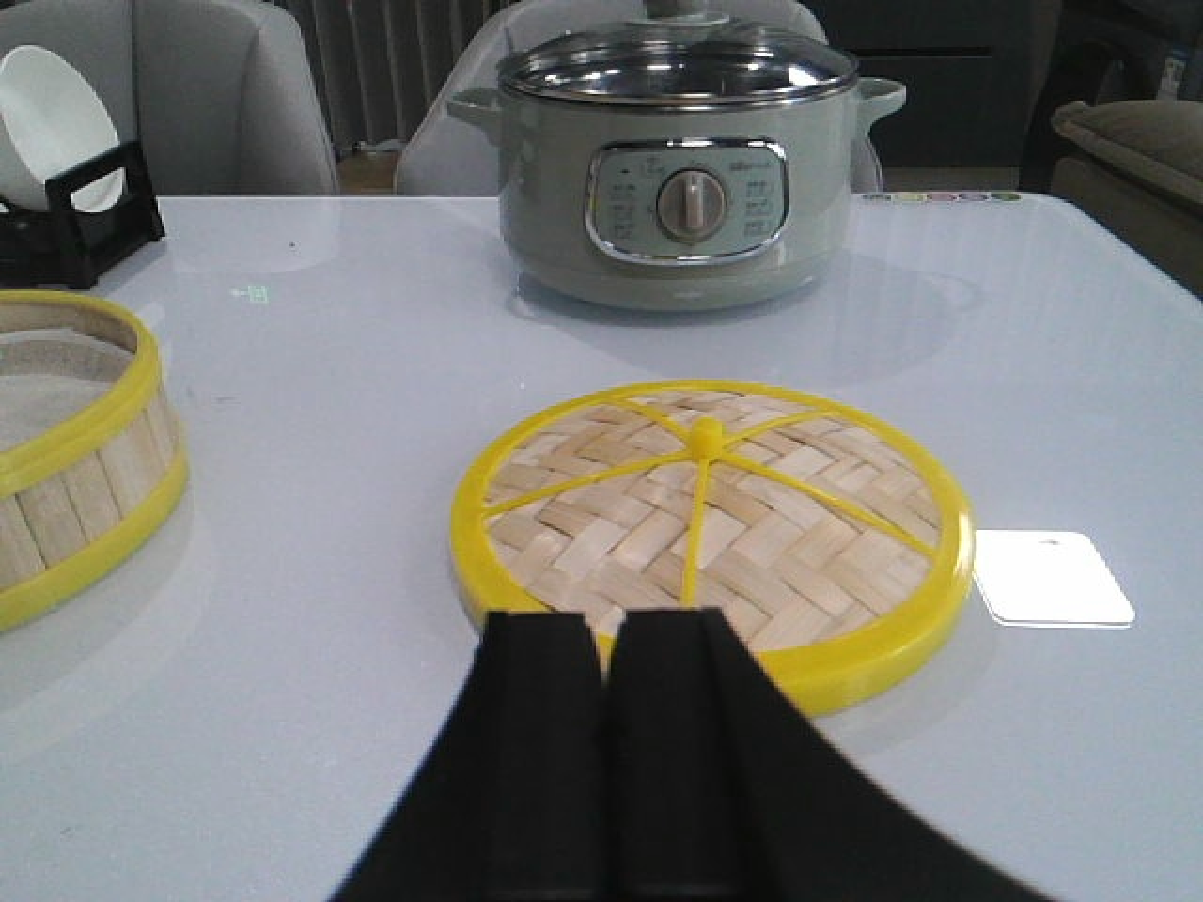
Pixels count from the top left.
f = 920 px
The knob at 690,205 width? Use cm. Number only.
4.1
